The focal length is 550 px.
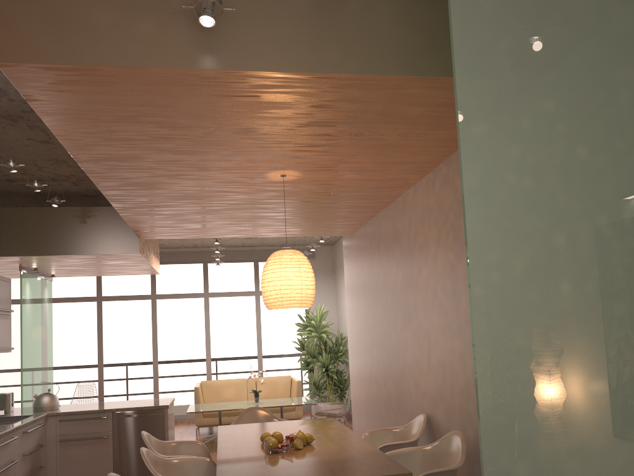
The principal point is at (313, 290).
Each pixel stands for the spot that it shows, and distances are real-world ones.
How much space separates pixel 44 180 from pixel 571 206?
590 centimetres

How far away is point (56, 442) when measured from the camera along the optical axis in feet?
18.1

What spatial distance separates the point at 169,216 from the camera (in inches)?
213

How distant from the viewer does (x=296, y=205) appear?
17.1ft

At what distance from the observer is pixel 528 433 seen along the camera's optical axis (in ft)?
4.87

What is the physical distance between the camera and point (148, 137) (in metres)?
3.30

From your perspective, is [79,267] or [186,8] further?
[79,267]

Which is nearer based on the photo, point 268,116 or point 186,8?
point 186,8

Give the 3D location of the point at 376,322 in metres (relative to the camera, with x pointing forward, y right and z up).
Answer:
(5.93, 0.69, -0.34)

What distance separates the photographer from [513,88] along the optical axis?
5.14 feet

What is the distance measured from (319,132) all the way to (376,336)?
10.1ft

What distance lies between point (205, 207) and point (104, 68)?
8.77ft

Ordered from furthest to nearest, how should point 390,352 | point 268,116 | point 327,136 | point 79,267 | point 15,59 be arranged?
point 79,267, point 390,352, point 327,136, point 268,116, point 15,59

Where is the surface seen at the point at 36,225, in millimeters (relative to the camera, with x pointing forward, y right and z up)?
(6354, -3211, 765)

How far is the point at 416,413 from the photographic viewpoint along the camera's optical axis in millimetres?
4797

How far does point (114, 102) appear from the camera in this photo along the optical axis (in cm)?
279

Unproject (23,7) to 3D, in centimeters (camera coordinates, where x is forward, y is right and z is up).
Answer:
(238, -126, 124)

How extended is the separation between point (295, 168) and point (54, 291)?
809cm

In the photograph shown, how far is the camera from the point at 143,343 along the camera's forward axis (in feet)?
35.0

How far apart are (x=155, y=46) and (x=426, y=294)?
283cm

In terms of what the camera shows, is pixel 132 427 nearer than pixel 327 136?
No

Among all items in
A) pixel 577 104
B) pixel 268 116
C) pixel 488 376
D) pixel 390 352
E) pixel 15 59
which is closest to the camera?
pixel 488 376

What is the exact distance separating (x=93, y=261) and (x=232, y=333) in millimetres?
4377
